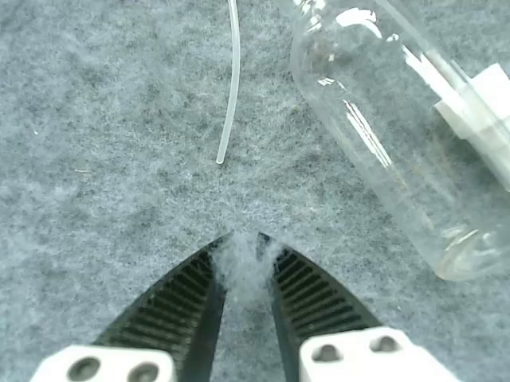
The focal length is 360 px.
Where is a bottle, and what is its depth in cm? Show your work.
Pixel: (370, 73)
Endpoints: (353, 162), (468, 77)
Size in the image = √((468 − 353)² + (162 − 77)²) = 143 px
Physical size ≈ 5.5 cm
Depth = focal length × physical size / size in the image = 360 × 5.5 / 143 = 13.8 cm
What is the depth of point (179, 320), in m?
0.09
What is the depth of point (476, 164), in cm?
13.5
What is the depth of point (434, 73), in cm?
14.0
